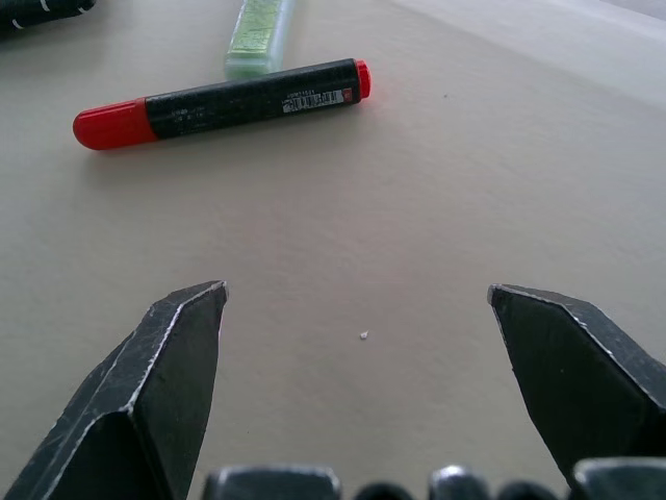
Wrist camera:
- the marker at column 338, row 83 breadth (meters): 0.018
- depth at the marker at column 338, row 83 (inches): 7.1
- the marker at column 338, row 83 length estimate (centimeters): 13.2
